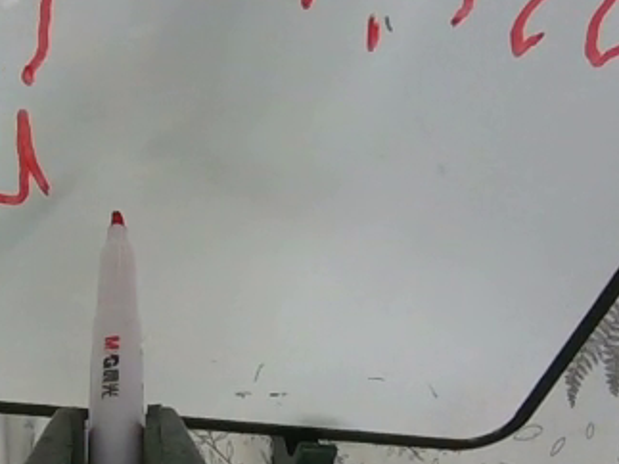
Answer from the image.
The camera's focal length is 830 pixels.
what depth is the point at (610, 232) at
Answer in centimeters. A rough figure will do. 26cm
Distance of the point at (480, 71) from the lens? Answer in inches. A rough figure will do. 9in
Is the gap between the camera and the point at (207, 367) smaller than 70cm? yes
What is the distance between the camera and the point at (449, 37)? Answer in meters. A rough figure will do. 0.21m
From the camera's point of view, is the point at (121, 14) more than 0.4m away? no
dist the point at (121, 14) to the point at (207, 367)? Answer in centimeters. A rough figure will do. 12cm
